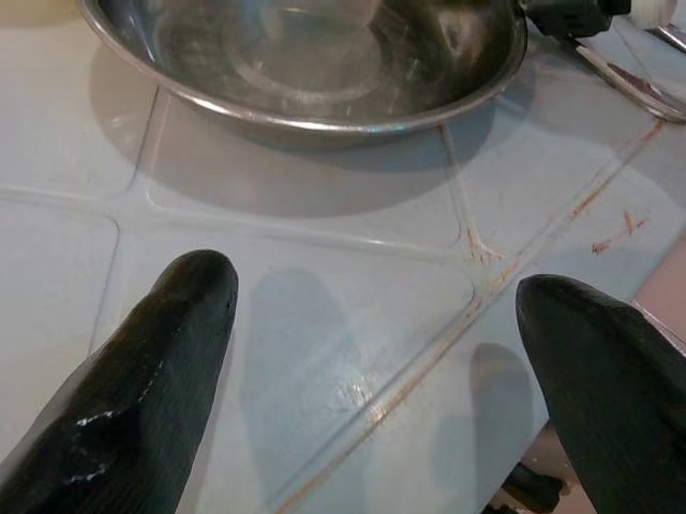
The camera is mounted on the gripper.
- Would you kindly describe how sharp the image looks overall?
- Somewhat soft and grainy
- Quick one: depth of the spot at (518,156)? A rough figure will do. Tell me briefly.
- 16 centimeters, roughly.
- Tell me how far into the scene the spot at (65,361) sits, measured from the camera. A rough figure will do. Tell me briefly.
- 10 centimeters.
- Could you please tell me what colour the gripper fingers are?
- Black
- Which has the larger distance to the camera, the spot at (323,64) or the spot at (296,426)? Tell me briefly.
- That would be the spot at (323,64).
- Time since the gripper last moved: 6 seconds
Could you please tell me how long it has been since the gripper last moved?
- It has been 6 seconds since the gripper last moved.
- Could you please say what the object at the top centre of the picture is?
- It is a shiny metal pan or bowl.
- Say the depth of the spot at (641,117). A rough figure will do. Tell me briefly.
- 18 centimeters.
